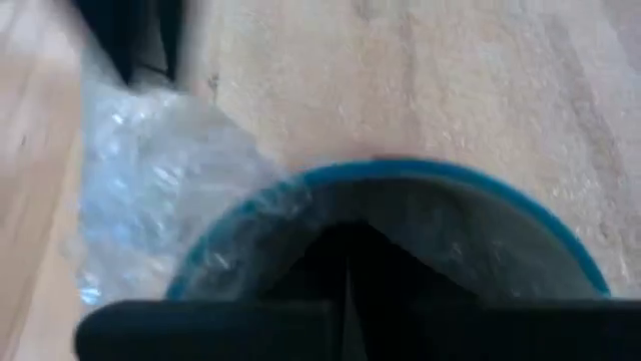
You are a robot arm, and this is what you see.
**Estimate, in the real 3D scene, the distance from the spot at pixel (25, 298) to the spot at pixel (341, 31).**
249 mm.

**Estimate, in the real 3D scene, the distance from the spot at pixel (480, 18) to the spot at pixel (604, 113).**
100 mm.

**Estimate, in the real 3D scene, the distance from the spot at pixel (582, 23) to the spot at pixel (61, 125).**
360 mm.

**distance camera the spot at pixel (25, 298)**
174 mm.

**I'd like the distance from the camera to the spot at pixel (341, 31).**
230 mm.

**How far back from the lens is the spot at pixel (604, 113)?**
195 mm.

**How far is the spot at pixel (480, 18) from where the picture was taken?**
229 mm.

